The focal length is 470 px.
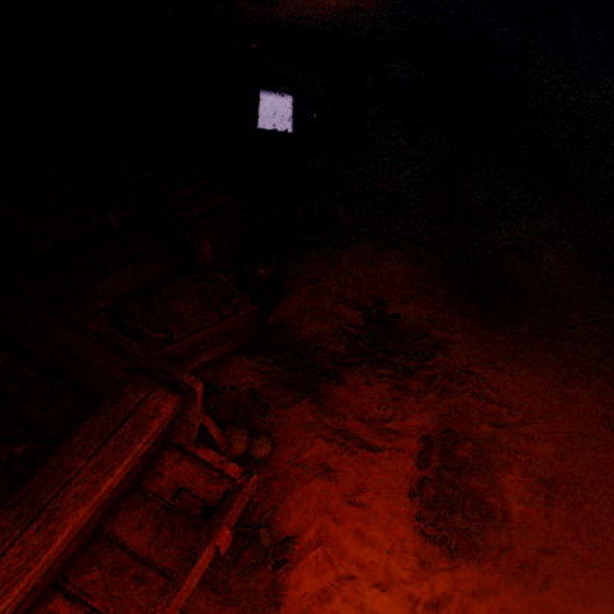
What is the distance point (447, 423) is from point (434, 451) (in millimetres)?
355

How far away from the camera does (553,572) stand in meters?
3.91

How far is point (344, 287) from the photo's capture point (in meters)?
5.59

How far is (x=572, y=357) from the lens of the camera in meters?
5.43

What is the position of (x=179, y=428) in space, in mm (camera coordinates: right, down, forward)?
(-809, 781, 3058)

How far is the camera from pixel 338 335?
511cm

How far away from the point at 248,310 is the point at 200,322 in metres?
0.45

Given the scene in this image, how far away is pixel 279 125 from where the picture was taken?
7494 millimetres

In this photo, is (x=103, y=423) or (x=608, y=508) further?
(x=608, y=508)

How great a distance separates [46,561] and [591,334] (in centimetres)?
598

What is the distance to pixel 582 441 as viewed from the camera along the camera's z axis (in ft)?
15.5

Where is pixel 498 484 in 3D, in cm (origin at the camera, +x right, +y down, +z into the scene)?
(181, 167, 432)

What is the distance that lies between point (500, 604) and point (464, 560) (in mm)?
396

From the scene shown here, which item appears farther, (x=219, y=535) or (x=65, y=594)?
(x=65, y=594)

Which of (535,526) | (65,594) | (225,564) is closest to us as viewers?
(65,594)

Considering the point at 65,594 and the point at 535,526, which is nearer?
the point at 65,594

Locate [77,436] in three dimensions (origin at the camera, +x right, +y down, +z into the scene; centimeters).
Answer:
(-121, 69, 256)

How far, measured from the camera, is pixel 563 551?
13.2 ft

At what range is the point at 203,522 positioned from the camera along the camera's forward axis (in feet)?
9.48

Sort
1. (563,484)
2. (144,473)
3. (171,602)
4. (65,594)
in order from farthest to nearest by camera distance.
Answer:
(563,484)
(144,473)
(65,594)
(171,602)

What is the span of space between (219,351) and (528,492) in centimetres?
321

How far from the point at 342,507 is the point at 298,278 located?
262cm

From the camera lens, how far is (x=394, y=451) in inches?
173
